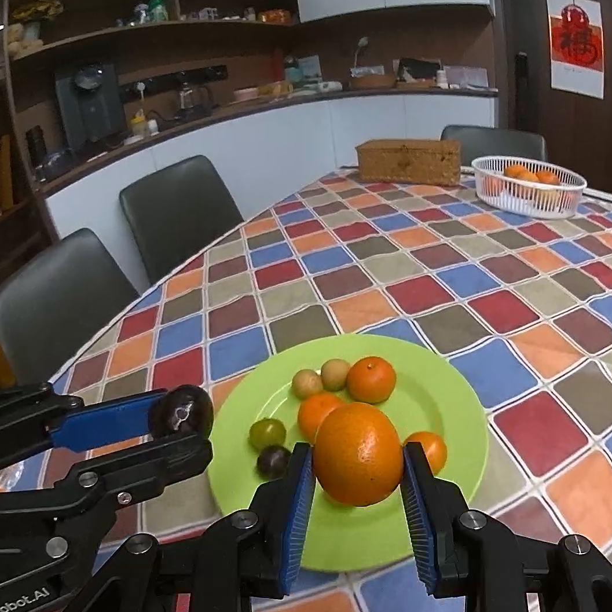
**Which of the green fruit at pixel (268, 431) or the orange at pixel (358, 453) could the wrist camera touch with a shorter straight move?**
the orange

**If the wrist camera were rolled a half turn about its viewing axis before the shot, which side of the orange at pixel (358, 453) would the plum at pixel (180, 410) appear on, right or left?**
right

**In a mirrored copy of the camera image, which side of the orange at pixel (358, 453) would the plum at pixel (180, 410) appear on: right or left?**
right

